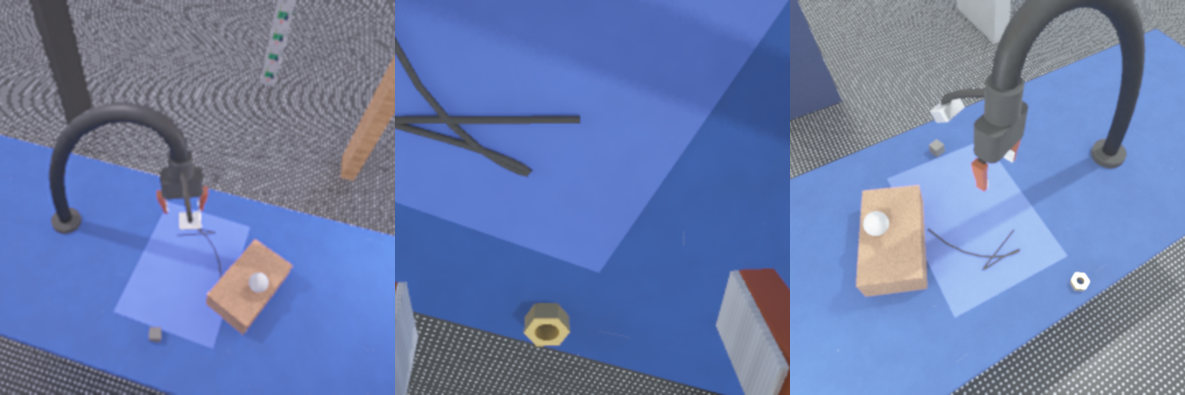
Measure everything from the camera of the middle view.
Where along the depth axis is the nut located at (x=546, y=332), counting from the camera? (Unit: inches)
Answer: about 16.7 in
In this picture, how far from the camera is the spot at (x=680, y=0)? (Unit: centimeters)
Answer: about 28.7 cm
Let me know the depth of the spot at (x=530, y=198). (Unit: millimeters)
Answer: about 355 mm
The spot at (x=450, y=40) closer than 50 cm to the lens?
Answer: yes
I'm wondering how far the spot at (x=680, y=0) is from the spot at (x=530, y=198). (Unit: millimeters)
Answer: about 158 mm
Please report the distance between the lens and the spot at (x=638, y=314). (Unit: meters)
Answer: about 0.430 m
